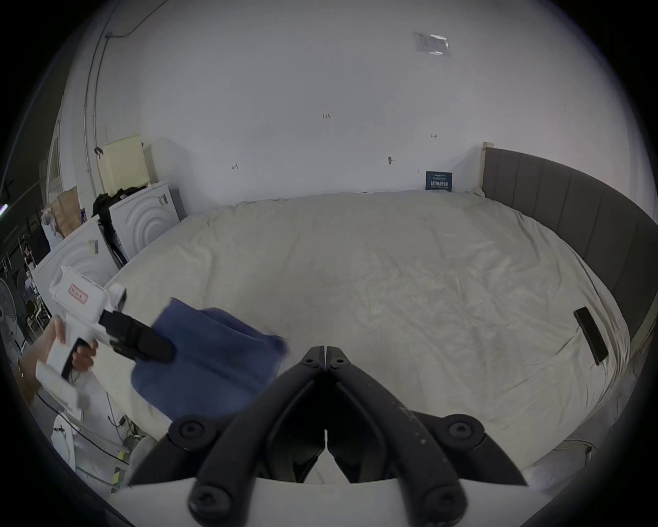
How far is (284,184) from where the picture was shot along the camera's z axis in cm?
113.4

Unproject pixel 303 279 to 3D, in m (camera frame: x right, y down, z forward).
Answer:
(-0.055, 0.034, 0.418)

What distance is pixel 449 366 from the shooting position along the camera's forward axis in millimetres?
220

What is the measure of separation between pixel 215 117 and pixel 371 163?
107.5cm

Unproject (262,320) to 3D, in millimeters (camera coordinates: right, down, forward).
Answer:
(-123, 103, 333)

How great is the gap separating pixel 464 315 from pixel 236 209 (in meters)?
1.17

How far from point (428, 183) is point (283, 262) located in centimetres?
100.5

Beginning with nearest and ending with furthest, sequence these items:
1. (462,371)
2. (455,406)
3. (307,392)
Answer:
(307,392), (455,406), (462,371)

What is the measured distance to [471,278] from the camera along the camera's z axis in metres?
0.35

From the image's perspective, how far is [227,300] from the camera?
1.263ft

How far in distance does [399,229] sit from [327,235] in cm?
22.1

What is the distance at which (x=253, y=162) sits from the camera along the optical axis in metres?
1.07

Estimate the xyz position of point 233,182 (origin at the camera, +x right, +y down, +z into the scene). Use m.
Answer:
(-0.654, -0.561, 1.152)

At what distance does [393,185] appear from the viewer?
105.0 cm

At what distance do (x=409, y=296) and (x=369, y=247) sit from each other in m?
0.19

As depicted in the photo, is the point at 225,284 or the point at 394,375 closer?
the point at 394,375

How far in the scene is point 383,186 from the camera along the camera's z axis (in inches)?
41.86

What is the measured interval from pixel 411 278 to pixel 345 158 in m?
0.89

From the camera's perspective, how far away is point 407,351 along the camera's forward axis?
255 mm

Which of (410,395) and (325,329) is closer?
(410,395)

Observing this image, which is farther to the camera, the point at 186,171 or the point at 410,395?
the point at 186,171

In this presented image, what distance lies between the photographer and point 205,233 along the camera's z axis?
0.75 meters

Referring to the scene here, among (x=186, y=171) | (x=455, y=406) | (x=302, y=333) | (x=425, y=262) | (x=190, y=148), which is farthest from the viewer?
(x=186, y=171)
